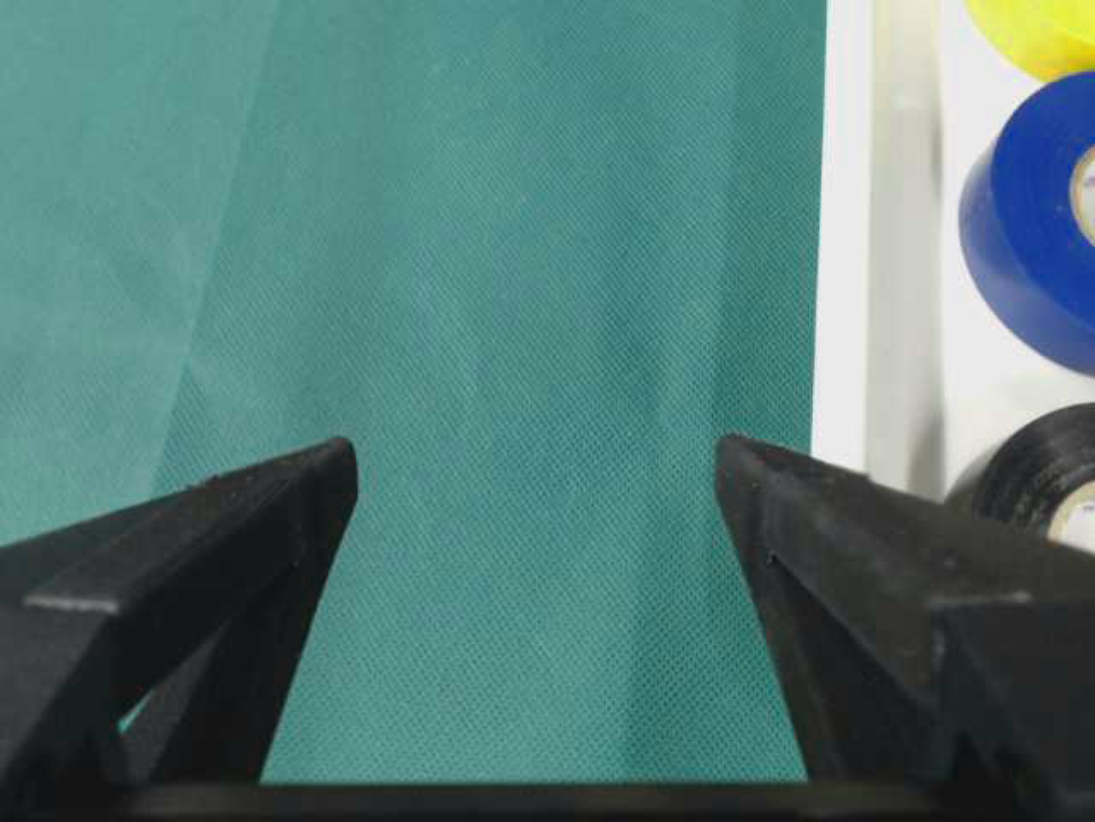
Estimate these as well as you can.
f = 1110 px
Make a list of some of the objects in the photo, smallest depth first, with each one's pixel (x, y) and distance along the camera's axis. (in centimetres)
1. black tape roll: [1039, 478]; 23.4 cm
2. blue tape roll: [1025, 247]; 24.9 cm
3. white box: [916, 379]; 25.9 cm

